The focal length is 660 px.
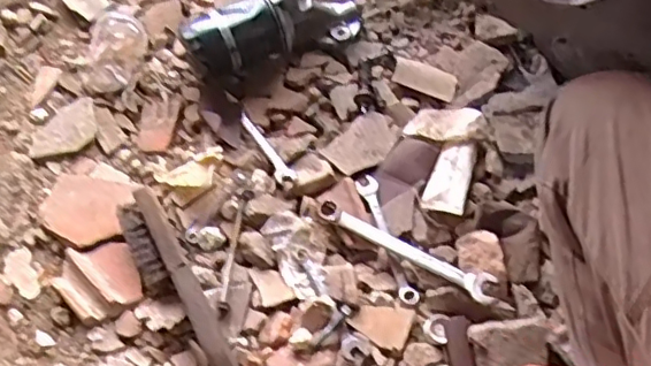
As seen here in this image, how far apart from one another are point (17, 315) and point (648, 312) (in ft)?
1.912

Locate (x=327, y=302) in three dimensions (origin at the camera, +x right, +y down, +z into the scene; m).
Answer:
(0.002, 0.122, 0.674)

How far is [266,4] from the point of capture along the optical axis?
0.782 meters

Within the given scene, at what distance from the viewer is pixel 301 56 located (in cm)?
85.3

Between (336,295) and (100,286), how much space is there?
24.4 centimetres

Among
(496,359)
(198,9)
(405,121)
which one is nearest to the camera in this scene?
(496,359)

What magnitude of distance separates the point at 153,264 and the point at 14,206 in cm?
18.6

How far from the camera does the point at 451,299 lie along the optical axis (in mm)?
673

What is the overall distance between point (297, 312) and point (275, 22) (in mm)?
344

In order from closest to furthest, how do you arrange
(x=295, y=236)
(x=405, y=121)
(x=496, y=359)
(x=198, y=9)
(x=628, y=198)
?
(x=628, y=198)
(x=496, y=359)
(x=295, y=236)
(x=405, y=121)
(x=198, y=9)

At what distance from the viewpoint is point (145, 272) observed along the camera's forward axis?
0.678m

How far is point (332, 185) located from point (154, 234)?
0.662ft

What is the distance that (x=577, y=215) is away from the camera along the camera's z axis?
46.4 centimetres

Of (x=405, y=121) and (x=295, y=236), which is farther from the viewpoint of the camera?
(x=405, y=121)

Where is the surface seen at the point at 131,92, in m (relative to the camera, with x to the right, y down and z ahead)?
(-0.240, -0.112, 0.819)

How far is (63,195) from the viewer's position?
739mm

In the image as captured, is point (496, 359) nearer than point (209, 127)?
Yes

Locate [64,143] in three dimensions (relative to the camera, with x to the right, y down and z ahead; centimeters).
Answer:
(-30.9, -4.7, 78.4)

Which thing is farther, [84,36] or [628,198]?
[84,36]

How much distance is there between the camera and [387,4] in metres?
0.899

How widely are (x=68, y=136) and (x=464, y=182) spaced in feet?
1.530

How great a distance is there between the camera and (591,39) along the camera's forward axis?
1.902ft

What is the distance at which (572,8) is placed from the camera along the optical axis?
550 mm
